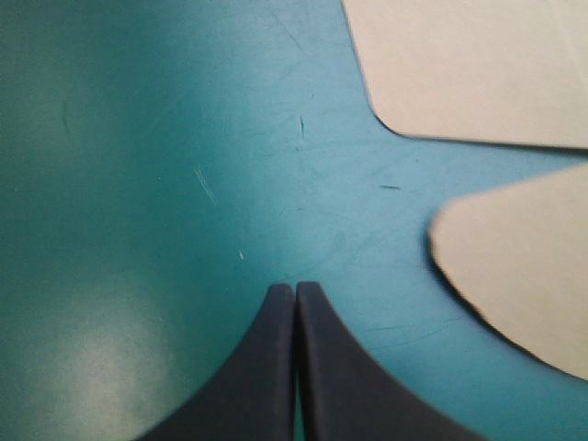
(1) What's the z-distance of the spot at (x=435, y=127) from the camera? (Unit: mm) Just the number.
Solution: 209
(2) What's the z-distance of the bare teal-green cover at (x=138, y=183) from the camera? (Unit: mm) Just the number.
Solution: 204
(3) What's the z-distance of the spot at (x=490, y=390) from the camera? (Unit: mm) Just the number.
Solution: 184
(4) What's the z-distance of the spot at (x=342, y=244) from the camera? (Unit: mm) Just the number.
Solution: 198
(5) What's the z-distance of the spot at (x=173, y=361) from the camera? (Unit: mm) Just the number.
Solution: 187
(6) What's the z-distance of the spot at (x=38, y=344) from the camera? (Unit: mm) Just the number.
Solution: 189
